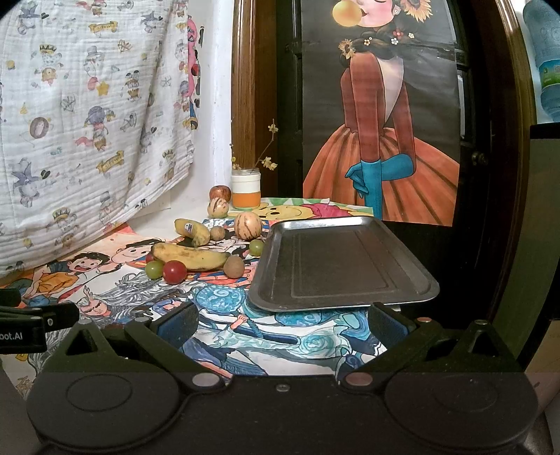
> i need the depth for pixel (208, 267)
a: 98 millimeters
b: 180 millimeters
c: 333 millimeters
d: 53 millimeters
c
> What depth does the camera see the striped round melon near (248, 226) at?
a: 3764 millimeters
b: 454 millimeters
c: 1860 millimeters
d: 919 millimeters
b
> In this image, which is closer: the brown kiwi near (233, 266) or pixel (146, 200)?
a: pixel (146, 200)
b: the brown kiwi near (233, 266)
b
> I'd like the distance from the camera to pixel (154, 314).
a: 229 millimeters
b: 109 millimeters
a
> Give me the depth of pixel (144, 201).
a: 512 millimeters
b: 1601 millimeters
c: 906 millimeters
a
